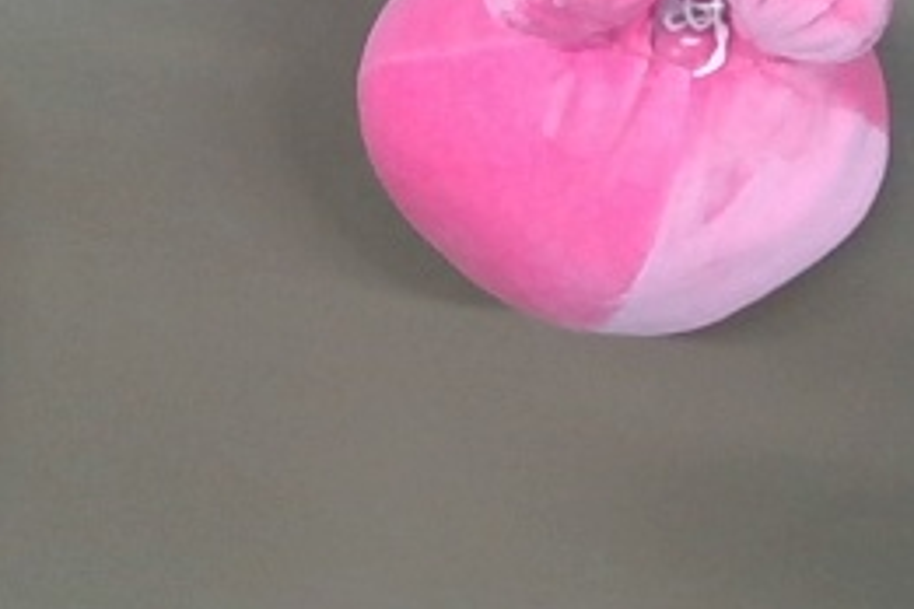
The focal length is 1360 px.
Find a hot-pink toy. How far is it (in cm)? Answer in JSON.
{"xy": [621, 96], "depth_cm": 40.3}
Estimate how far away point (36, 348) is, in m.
0.584
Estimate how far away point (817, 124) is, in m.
0.421
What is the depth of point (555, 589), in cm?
58.8
